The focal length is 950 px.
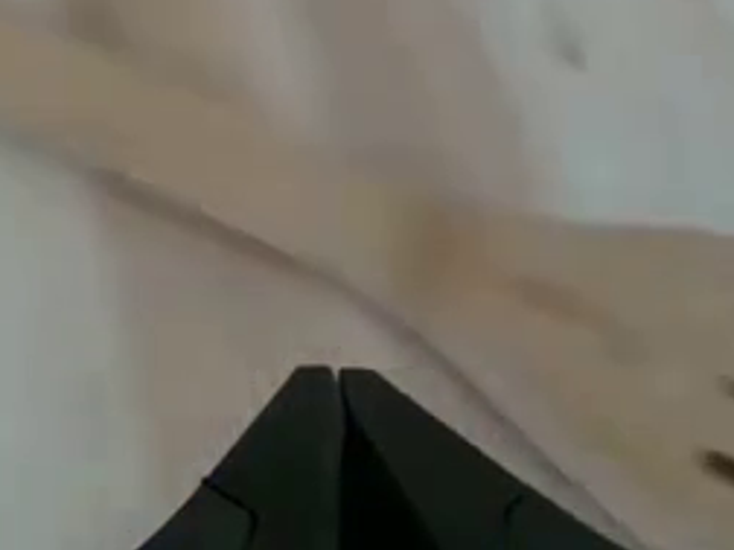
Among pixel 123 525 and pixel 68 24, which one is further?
pixel 68 24

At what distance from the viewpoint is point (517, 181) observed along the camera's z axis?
179 millimetres

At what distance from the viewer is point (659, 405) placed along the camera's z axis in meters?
0.165

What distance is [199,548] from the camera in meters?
0.064

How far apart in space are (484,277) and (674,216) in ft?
0.116

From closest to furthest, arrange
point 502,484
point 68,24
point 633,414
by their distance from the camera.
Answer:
1. point 502,484
2. point 633,414
3. point 68,24

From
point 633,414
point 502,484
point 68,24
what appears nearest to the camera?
point 502,484

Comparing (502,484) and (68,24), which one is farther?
(68,24)

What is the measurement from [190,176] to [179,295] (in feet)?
0.077

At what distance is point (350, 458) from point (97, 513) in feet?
0.320

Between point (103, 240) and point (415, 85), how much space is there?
0.066 meters

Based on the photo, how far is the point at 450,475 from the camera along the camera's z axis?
0.077 m

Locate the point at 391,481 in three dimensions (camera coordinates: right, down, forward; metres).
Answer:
(0.002, 0.016, 0.077)

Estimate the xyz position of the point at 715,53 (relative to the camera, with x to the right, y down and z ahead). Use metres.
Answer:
(0.064, -0.041, 0.183)

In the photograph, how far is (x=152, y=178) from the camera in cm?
18.0

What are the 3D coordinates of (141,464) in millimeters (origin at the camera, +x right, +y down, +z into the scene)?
(-41, 34, 168)

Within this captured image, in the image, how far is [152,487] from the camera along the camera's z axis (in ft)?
0.546

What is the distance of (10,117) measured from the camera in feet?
0.601

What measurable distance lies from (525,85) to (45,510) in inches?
4.65

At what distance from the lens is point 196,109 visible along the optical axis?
0.599 feet

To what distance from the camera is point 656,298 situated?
171 millimetres

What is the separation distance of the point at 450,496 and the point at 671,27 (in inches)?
5.41
